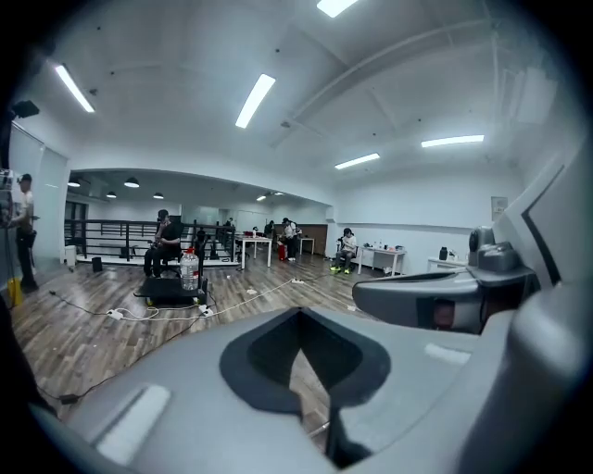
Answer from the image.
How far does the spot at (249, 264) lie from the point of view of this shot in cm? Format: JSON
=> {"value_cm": 400}
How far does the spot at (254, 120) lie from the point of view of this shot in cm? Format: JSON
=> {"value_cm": 278}
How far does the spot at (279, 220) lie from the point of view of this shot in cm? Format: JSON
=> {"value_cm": 641}
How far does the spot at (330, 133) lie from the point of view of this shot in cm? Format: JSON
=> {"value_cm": 313}
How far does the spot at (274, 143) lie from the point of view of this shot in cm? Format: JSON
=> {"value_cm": 360}
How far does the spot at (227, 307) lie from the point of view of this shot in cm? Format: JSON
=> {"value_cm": 158}
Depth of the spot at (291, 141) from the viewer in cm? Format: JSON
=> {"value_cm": 364}
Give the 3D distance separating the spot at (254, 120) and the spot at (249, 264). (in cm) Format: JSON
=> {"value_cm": 392}
